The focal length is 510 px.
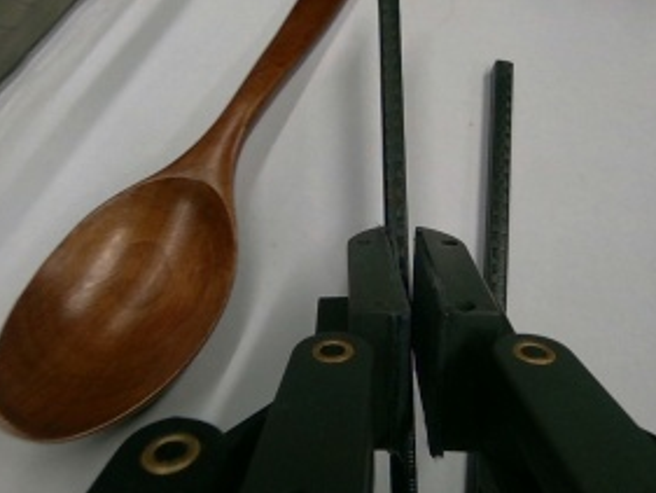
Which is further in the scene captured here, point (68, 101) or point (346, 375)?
point (68, 101)

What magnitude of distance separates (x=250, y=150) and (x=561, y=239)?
94 mm

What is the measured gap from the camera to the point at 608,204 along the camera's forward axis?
5.76 inches

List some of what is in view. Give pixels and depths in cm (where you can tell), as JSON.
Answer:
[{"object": "brown wooden spoon", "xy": [131, 297], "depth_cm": 11.5}, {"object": "black chopstick", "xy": [388, 99]}]

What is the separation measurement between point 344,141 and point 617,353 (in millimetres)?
95

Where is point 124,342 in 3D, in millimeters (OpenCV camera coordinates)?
(-44, 21, 112)

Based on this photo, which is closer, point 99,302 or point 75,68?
point 99,302

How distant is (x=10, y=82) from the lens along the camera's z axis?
0.155 meters

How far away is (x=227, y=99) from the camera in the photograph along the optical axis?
0.160 metres

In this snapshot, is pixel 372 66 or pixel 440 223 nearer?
pixel 440 223

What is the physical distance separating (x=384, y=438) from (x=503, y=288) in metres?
0.065

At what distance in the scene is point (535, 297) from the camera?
13.2cm

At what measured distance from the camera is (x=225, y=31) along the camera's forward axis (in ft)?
0.570

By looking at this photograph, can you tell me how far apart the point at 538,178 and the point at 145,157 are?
0.381 ft

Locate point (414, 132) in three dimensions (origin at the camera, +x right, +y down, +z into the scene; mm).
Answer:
(27, -36, 156)

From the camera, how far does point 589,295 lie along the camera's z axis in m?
0.133

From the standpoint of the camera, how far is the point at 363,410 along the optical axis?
0.199 ft

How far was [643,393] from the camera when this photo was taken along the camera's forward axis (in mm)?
122
